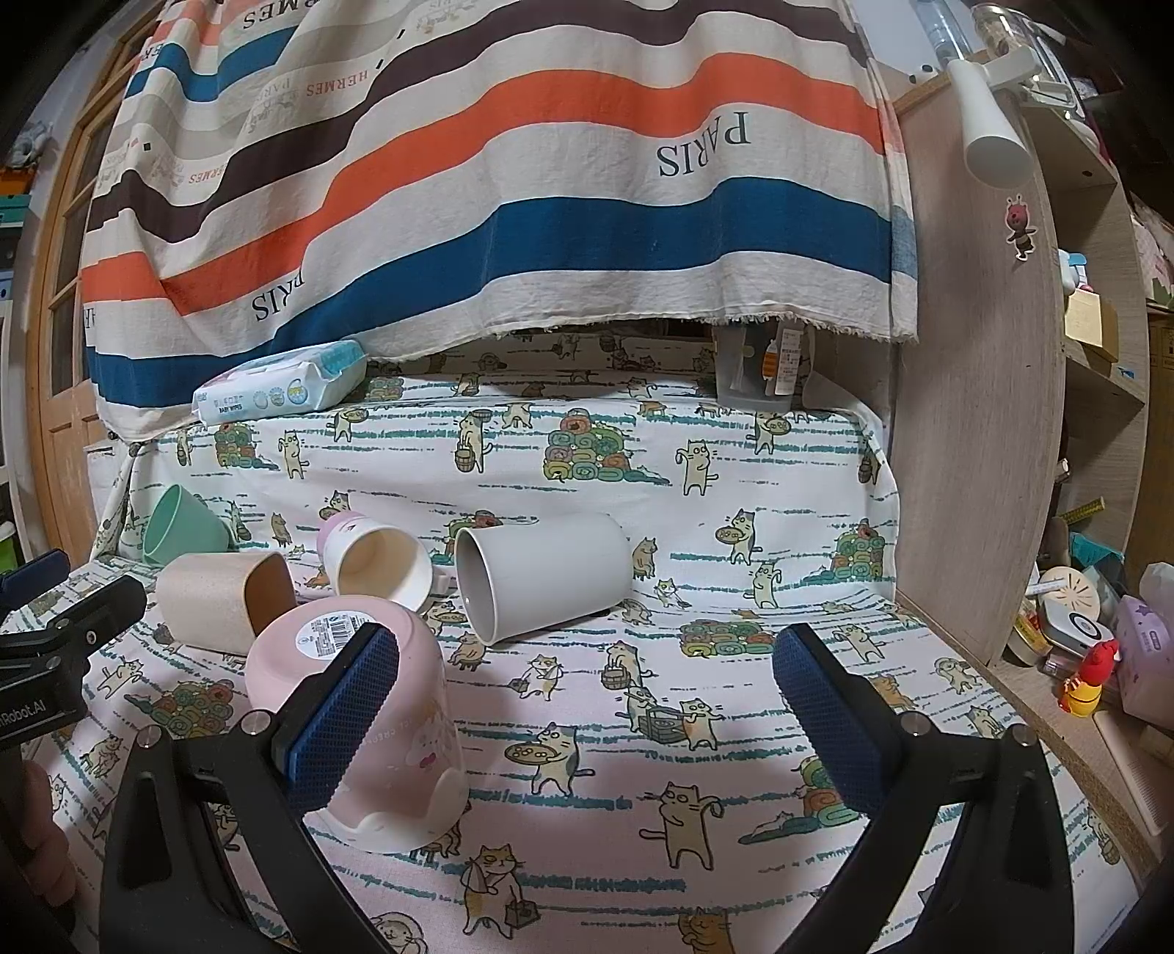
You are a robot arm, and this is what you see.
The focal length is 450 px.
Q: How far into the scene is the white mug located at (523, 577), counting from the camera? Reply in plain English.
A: Roughly 274 millimetres from the viewpoint.
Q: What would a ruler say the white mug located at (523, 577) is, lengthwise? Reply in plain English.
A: Estimated 130 millimetres.
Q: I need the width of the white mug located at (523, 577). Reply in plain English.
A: 71 millimetres, roughly.
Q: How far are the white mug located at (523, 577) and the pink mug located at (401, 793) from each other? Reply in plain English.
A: I get 162 millimetres.
